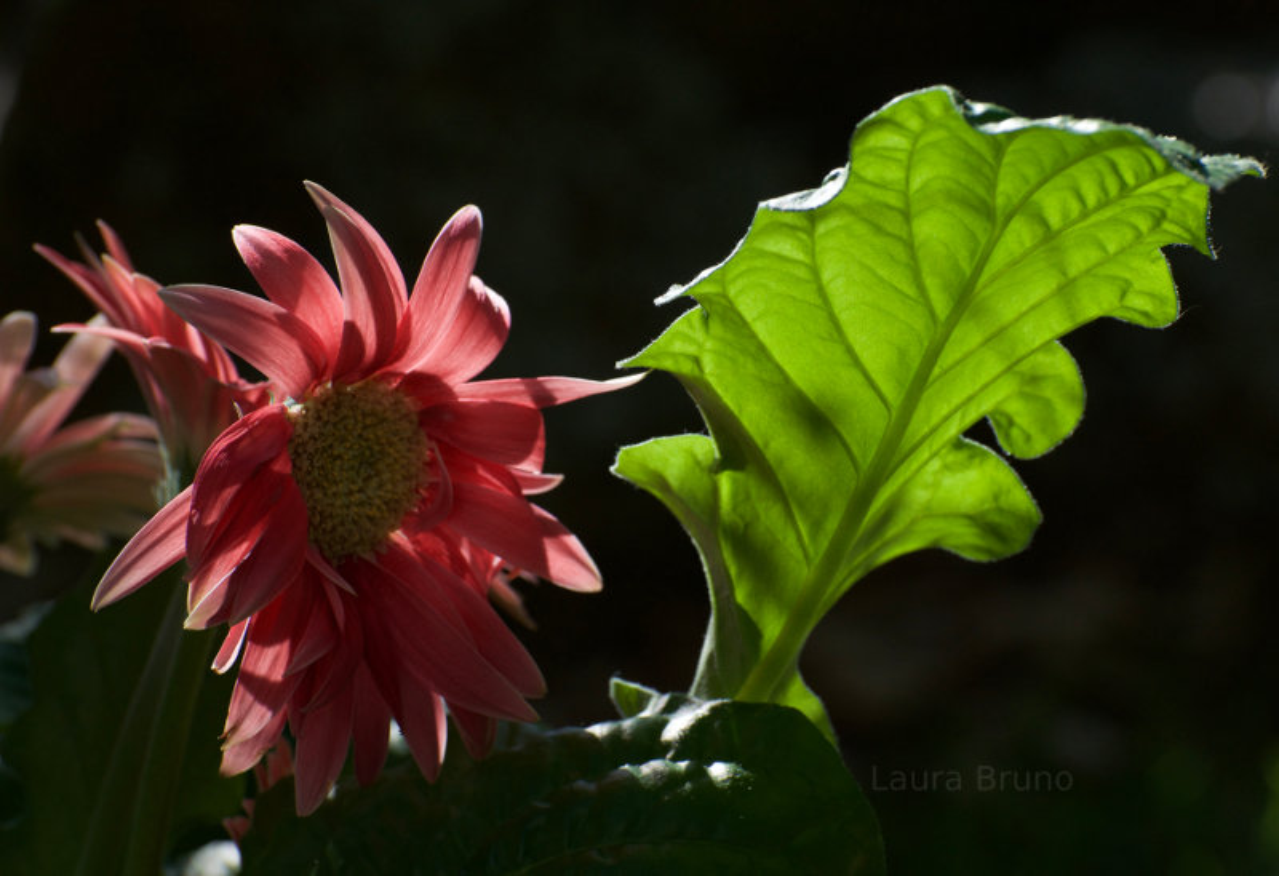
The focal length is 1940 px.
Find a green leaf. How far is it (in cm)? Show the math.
Pixel: (904, 357)
Edge pixels: (693, 692), (1110, 127)
Size in pixels = sqrt((1110 - 693)**2 + (692 - 127)**2) = 702 px
True size ~ 9.8 cm
Depth = focal length * true size / size in pixels = 1940 * 9.8 / 702 = 27.1 cm
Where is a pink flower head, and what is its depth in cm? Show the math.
Pixel: (363, 502)
Edge pixels: (358, 776), (373, 229)
Size in pixels = sqrt((373 - 358)**2 + (776 - 229)**2) = 547 px
True size ~ 7.5 cm
Depth = focal length * true size / size in pixels = 1940 * 7.5 / 547 = 26.6 cm
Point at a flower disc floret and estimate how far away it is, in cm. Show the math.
Pixel: (357, 464)
Edge pixels: (350, 555), (362, 382)
Size in pixels = sqrt((362 - 350)**2 + (555 - 382)**2) = 173 px
True size ~ 2.5 cm
Depth = focal length * true size / size in pixels = 1940 * 2.5 / 173 = 28.0 cm
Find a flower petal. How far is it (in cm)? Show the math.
Pixel: (362, 286)
Edge pixels: (331, 194), (376, 363)
Size in pixels = sqrt((376 - 331)**2 + (363 - 194)**2) = 175 px
True size ~ 2.4 cm
Depth = focal length * true size / size in pixels = 1940 * 2.4 / 175 = 26.6 cm
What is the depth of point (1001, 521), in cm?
28.6
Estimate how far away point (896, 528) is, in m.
0.290
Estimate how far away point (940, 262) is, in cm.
25.9
